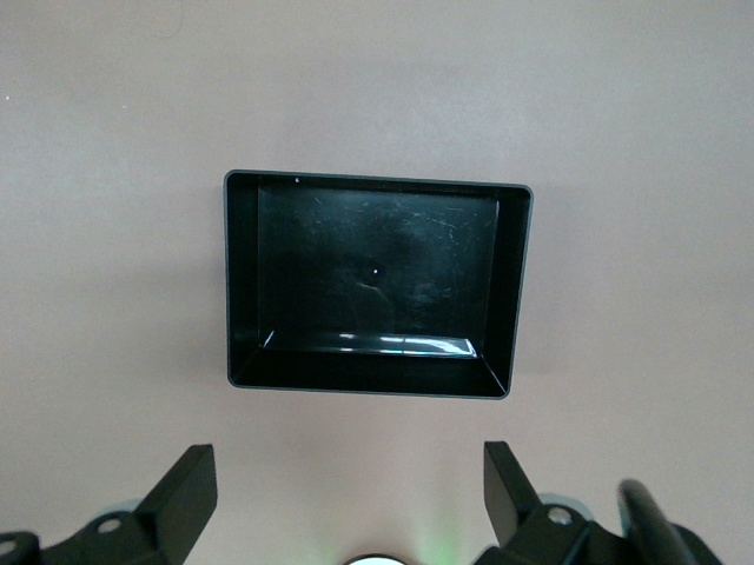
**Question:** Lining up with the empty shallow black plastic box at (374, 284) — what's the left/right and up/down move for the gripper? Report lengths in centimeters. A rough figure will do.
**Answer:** Right: 1 centimeter and up: 1 centimeter.

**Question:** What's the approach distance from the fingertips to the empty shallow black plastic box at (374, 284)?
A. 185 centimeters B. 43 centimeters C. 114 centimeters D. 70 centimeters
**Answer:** B

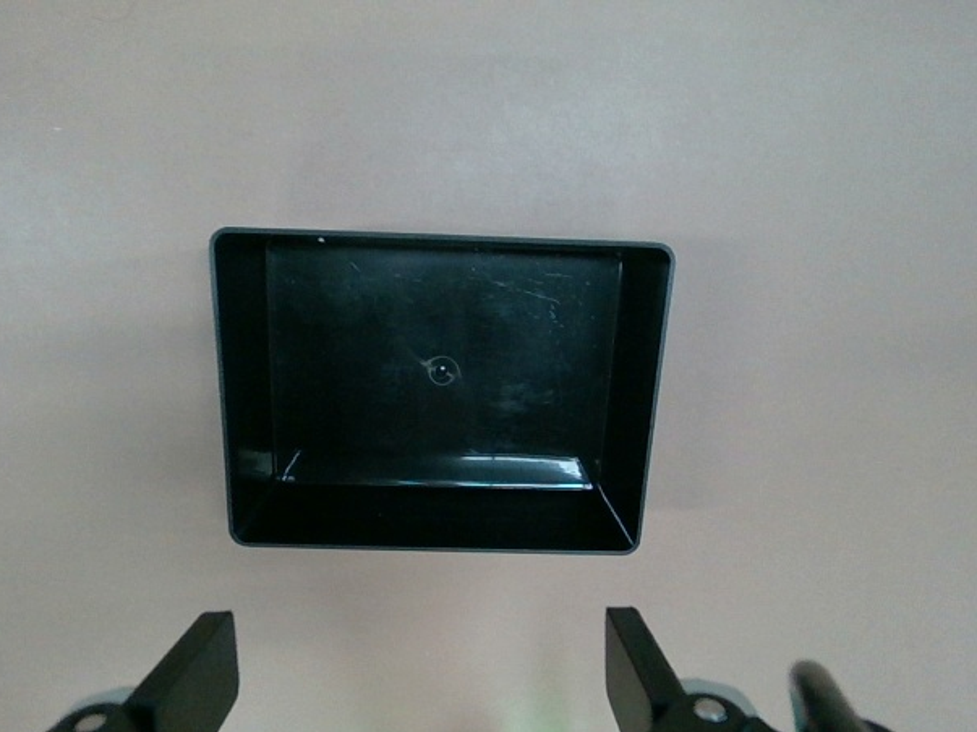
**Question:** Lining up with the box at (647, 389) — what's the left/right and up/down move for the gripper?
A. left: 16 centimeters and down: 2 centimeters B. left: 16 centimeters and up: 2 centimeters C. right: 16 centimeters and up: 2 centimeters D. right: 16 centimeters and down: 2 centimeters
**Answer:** C

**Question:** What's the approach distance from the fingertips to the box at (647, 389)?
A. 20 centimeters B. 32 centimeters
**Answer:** B

